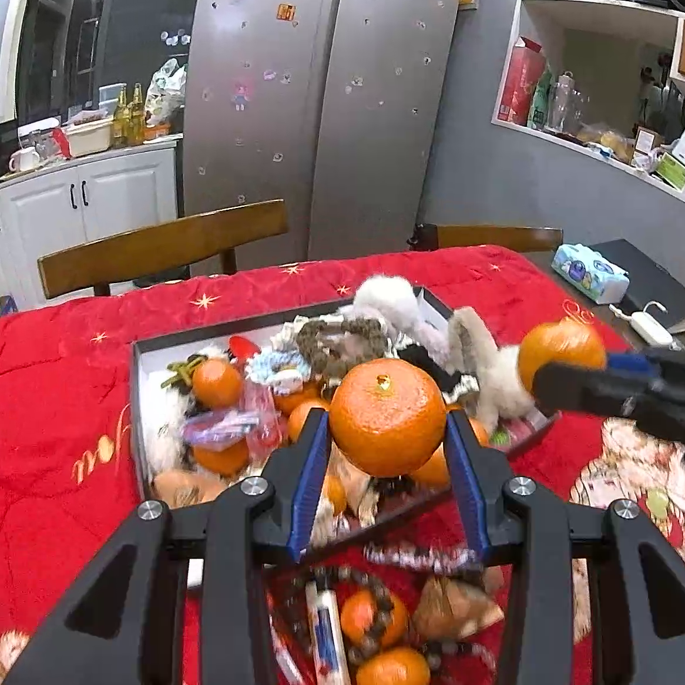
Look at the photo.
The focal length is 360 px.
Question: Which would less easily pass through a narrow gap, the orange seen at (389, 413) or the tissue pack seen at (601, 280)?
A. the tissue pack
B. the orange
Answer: A.

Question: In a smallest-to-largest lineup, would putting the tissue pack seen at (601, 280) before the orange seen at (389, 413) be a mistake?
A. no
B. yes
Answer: B.

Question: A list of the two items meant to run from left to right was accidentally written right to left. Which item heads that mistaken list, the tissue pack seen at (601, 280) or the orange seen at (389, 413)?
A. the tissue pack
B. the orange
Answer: A.

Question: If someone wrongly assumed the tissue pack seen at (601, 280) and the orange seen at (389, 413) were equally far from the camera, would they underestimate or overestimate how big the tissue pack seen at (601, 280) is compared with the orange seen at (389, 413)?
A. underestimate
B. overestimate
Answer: A.

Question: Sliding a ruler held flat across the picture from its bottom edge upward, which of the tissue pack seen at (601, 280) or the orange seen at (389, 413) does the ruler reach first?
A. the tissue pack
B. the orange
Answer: B.

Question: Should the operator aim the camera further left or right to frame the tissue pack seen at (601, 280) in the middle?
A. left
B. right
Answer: B.

